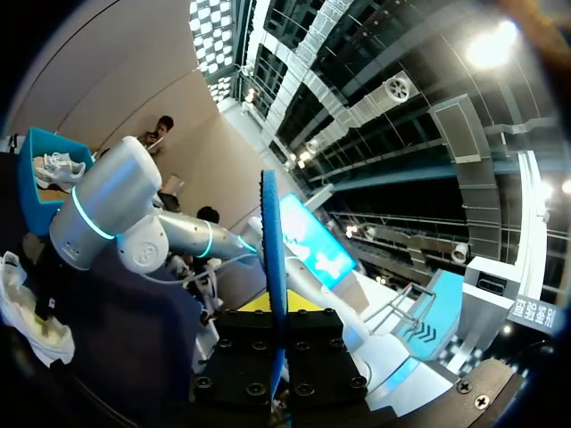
1. Which of pixel column 187, row 119 and pixel column 139, row 278 is the camera farther from?
pixel column 187, row 119
2. Is pixel column 382, row 186 or is pixel column 326, row 252 the farther one from the camera?
pixel column 382, row 186
3. Work out how far pixel column 307, row 243 is from the camera's viewpoint. (in cm)
about 183 cm
4. Which one is more in the foreground, pixel column 378, row 307 or pixel column 143, row 316?
pixel column 143, row 316
